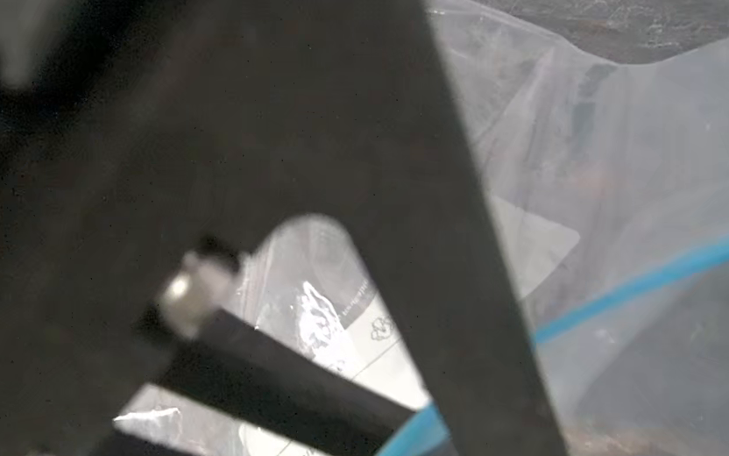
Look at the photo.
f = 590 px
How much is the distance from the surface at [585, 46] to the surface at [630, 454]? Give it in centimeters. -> 20.6 cm
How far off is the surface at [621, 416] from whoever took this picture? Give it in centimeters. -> 20.9 cm
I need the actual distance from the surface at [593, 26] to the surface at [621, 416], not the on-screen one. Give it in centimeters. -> 20.9 cm
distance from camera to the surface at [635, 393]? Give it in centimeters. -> 21.3 cm
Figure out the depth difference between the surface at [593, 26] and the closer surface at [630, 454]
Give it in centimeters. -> 14.4 cm
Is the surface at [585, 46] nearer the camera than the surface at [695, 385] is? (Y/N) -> N
